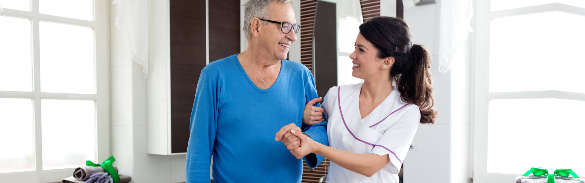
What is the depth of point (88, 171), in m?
2.195
